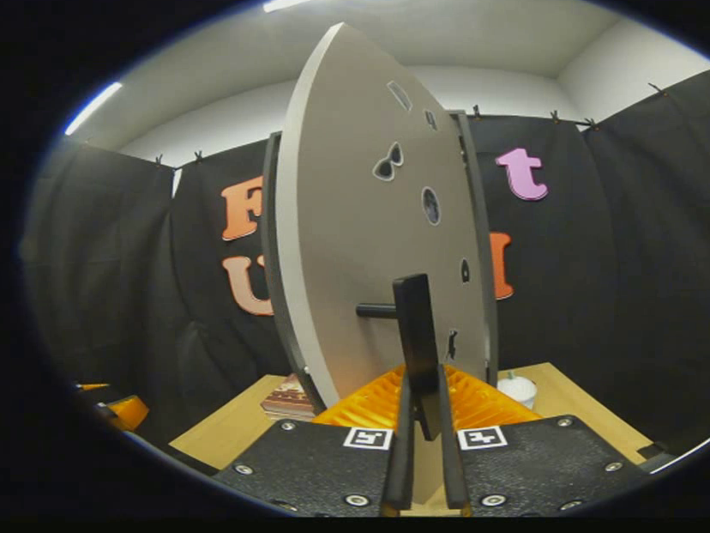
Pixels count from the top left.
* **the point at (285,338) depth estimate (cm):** 23.5
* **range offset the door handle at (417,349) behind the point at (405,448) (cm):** 5.6
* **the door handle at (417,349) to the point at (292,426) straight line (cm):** 7.2
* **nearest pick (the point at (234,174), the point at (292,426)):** point at (292,426)
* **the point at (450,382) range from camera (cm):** 10.7
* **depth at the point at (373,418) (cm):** 8.3
